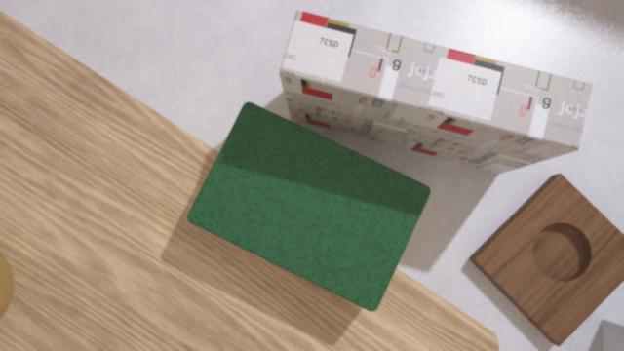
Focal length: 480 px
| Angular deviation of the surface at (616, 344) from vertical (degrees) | 0 |
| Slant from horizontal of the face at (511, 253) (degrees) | 0 |
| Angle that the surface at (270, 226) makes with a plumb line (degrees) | 90 |
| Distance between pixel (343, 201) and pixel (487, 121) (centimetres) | 8.7 |
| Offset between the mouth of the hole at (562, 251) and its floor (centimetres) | 0.8 |
